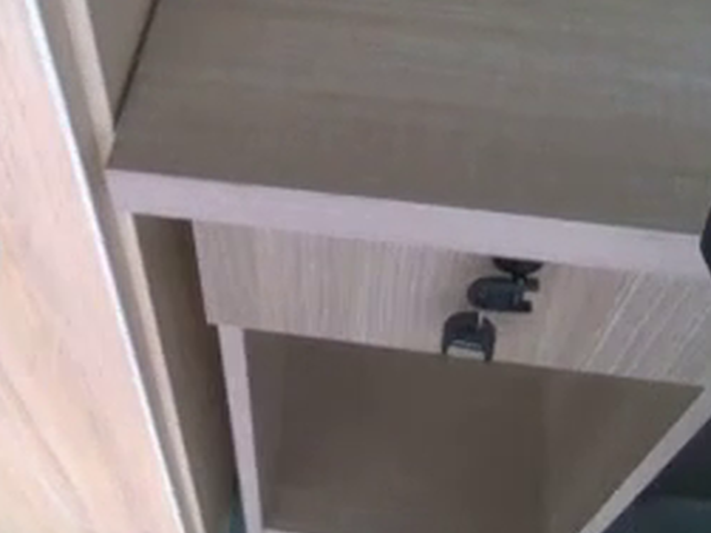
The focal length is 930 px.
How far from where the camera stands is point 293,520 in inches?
35.19

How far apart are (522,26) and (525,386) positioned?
24.67 inches

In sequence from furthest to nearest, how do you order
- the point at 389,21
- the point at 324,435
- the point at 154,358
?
the point at 324,435
the point at 154,358
the point at 389,21

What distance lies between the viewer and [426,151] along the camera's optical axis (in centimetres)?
38.4

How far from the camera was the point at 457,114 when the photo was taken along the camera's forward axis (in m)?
0.40

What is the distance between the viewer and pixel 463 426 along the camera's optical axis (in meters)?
0.97

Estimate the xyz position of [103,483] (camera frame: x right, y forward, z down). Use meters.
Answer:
(-0.201, 0.722, 0.173)

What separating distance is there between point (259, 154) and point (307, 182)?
24 mm

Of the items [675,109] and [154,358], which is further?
[154,358]

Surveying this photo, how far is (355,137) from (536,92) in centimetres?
8.2

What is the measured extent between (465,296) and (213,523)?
55.4 cm

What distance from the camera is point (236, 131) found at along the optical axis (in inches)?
15.08

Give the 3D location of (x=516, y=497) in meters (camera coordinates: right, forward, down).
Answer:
(0.155, 0.932, 0.227)

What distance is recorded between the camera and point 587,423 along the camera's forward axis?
0.77 metres

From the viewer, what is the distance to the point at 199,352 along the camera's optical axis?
63.9 centimetres

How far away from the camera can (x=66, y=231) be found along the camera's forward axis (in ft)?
1.36

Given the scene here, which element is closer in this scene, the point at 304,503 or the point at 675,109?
the point at 675,109

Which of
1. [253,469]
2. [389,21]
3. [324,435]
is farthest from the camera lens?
[324,435]

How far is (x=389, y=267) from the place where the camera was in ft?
1.42

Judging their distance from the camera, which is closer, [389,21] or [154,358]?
[389,21]

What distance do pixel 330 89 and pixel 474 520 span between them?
0.62 m

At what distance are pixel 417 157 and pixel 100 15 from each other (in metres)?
0.14

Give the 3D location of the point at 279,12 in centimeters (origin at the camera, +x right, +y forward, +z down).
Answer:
(-3.5, 42.3, -11.5)
